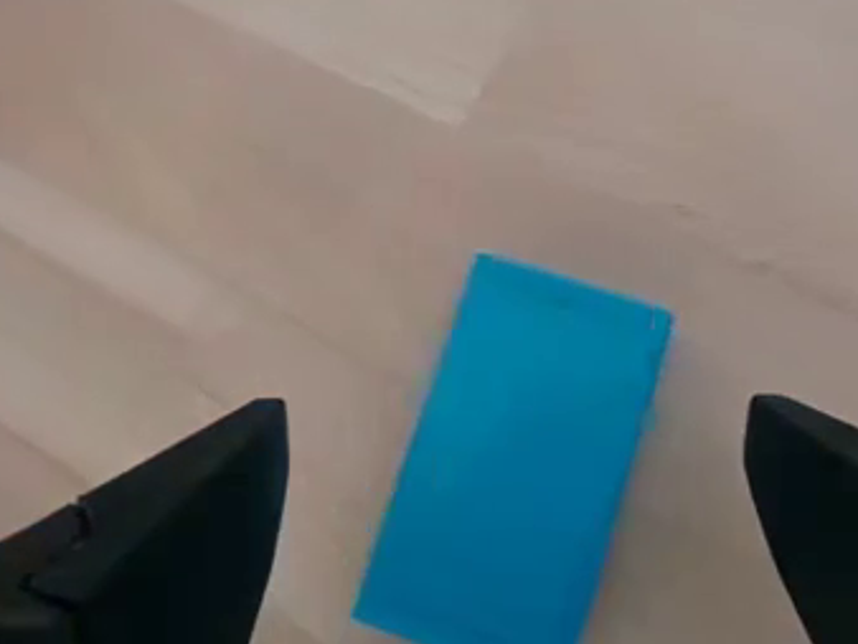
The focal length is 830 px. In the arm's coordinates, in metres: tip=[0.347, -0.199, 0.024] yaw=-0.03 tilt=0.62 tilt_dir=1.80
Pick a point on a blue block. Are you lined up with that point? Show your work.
Blue block: pixel (519, 470)
Spot straight below the gripper: (539, 446)
Error right in the image ≈ -0.004 m
Error up in the image ≈ -0.003 m
Image right, in the arm's axes = (cos(yaw), sin(yaw)) = (cos(-0.03), sin(-0.03)) = (1.000, -0.030)
Image up, in the arm's axes = (-sin(yaw), cos(yaw)) = (0.030, 1.000)
Move = error right × image right + error up × image up = -0.004 × (1.000, -0.030) + (-0.003) × (0.030, 1.000) = (-0.004, -0.003) m
New position = tip + move = (0.347, -0.199) + (-0.004, -0.003) = (0.343, -0.202) m
Distance to move = √((-0.004)² + (-0.003)²) = 0.005 m
Lined up (within 0.02 m)? 0.005 < 0.02, so yes
